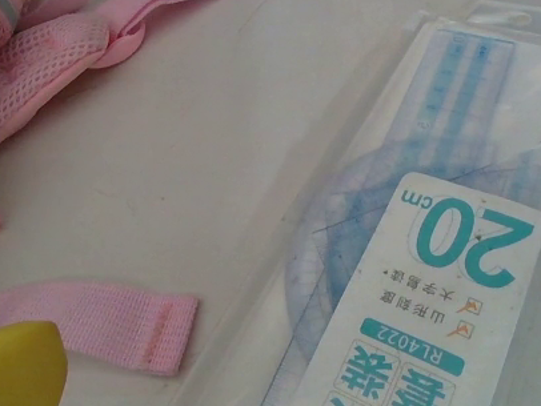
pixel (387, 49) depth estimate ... 22 centimeters
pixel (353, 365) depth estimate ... 15 centimeters
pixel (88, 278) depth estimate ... 19 centimeters
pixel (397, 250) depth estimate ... 16 centimeters
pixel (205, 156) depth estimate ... 21 centimeters
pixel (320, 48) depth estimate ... 23 centimeters
